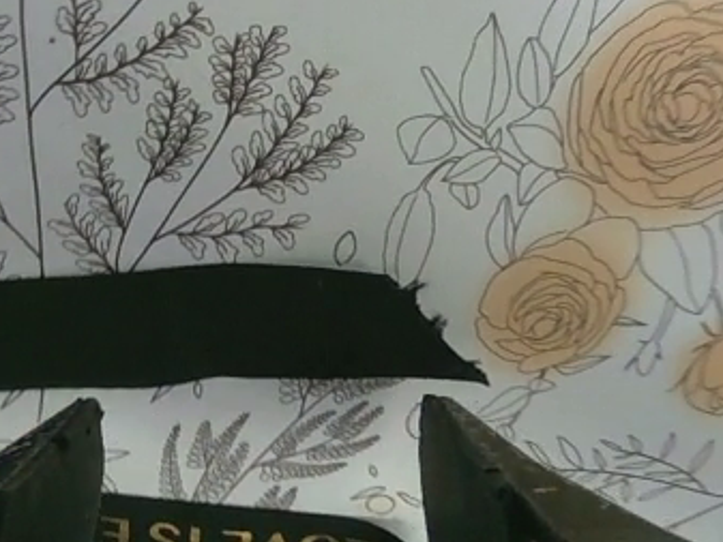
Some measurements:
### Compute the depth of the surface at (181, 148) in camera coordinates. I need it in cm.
13.8 centimeters

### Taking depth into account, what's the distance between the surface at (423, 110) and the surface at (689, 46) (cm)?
4.2 centimeters

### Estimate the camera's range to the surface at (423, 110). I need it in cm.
13.9 centimeters

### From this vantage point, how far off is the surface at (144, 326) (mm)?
154 millimeters

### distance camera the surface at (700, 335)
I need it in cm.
16.5 centimeters

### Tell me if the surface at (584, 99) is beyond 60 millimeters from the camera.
yes

